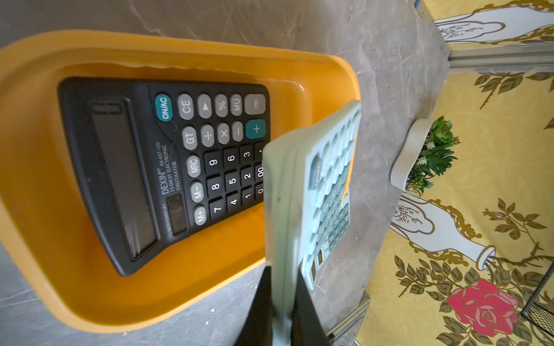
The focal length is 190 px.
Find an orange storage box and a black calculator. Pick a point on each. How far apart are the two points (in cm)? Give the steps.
Orange storage box: at (50, 242), depth ≈ 9.3 cm
Black calculator: at (166, 142), depth ≈ 13.5 cm
Offset across the image ≈ 6.0 cm
Depth offset = 13.5 - 9.3 = 4.2 cm
Total distance = sqrt(offset across the image^2 + depth offset^2) = sqrt(6.0^2 + 4.2^2) = 7.3 cm
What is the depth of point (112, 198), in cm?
11.6
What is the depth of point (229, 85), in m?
0.157
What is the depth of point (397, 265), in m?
0.632
